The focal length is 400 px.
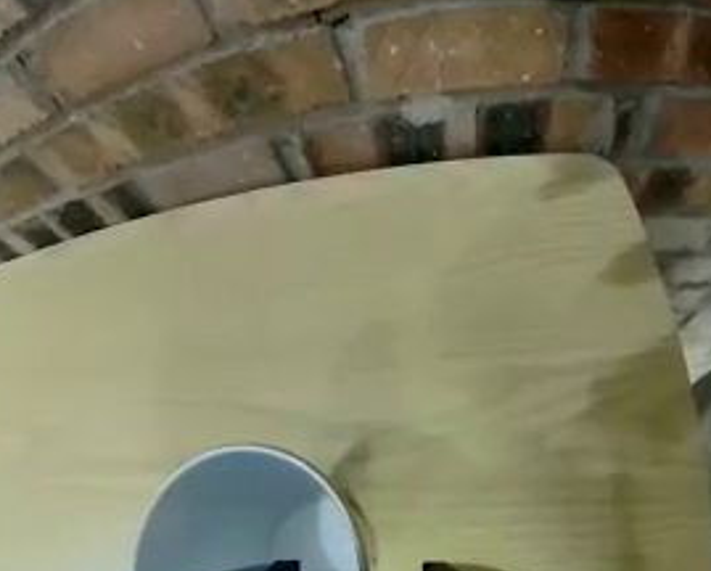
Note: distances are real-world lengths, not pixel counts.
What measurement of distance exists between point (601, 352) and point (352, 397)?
0.129 metres

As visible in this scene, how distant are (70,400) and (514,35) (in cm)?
36.3

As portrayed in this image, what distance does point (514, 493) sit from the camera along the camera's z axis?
154 mm

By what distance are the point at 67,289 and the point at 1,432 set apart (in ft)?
0.430

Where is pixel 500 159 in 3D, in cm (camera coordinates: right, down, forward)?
(9.8, -8.8, 26.8)

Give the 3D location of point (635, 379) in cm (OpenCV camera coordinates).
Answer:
(13.9, 4.1, 17.0)

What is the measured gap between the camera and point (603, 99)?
231mm

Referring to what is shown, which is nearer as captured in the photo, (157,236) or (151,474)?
(151,474)

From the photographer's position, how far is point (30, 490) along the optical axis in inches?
8.11

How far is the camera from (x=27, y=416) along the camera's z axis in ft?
0.791

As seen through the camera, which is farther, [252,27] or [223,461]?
[252,27]

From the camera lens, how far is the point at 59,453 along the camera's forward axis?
0.217 metres

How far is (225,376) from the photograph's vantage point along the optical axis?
21.9 centimetres

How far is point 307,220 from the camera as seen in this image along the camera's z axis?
0.272 meters

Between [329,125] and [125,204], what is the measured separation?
185 millimetres

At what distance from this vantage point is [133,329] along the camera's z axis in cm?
25.8

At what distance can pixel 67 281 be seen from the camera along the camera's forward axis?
310 mm

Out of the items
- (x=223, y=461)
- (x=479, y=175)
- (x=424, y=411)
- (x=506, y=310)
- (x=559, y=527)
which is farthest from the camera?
(x=479, y=175)

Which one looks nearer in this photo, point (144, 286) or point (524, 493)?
point (524, 493)

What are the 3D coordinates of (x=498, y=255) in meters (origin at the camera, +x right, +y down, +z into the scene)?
(0.081, -0.019, 0.226)

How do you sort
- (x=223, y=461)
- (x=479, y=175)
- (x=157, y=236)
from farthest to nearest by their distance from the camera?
(x=157, y=236) > (x=479, y=175) > (x=223, y=461)

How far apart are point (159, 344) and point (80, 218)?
174 mm

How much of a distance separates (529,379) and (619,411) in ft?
0.153
